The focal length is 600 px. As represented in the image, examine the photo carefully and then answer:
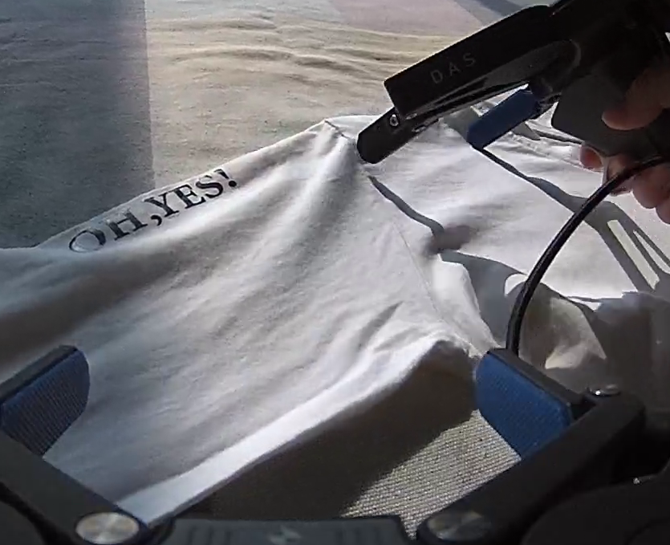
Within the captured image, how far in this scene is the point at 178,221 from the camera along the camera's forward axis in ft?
0.84

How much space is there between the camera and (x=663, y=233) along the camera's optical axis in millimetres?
344

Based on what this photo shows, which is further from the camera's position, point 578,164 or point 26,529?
point 578,164

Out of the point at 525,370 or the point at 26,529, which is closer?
the point at 26,529

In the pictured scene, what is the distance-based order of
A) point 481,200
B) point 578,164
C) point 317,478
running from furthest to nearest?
point 578,164, point 481,200, point 317,478

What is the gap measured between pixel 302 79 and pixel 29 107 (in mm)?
183

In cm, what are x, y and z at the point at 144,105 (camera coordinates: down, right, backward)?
(-9.6, -11.1, -32.6)

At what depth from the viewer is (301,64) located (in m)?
0.41

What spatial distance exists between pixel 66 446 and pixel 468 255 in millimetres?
195

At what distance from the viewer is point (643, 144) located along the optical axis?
24.4cm

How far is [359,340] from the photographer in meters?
0.23

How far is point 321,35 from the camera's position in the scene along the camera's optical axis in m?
0.46

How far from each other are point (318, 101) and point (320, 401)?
0.766 ft

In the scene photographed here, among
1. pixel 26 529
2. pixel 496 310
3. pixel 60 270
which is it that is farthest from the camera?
pixel 496 310

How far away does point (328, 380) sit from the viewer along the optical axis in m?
0.21

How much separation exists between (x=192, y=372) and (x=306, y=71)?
270mm

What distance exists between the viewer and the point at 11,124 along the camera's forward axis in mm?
290

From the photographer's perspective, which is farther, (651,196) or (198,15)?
(198,15)

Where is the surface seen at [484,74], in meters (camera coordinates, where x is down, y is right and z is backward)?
(-0.083, 0.065, -0.241)

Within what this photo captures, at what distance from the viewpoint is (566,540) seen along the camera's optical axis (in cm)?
5.9

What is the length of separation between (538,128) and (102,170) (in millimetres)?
306

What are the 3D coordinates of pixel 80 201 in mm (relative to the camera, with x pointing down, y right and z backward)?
(-31, -117, -256)
